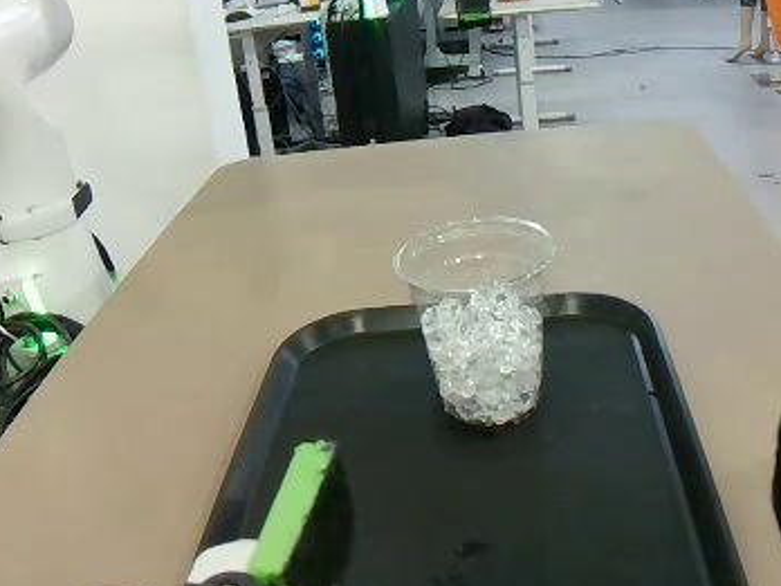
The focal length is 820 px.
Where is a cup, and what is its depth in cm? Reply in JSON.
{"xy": [470, 310], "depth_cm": 41.4}
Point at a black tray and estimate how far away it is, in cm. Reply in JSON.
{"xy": [550, 557], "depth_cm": 35.7}
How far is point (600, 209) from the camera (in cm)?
73.7
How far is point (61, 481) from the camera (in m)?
0.436
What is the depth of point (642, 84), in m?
4.676
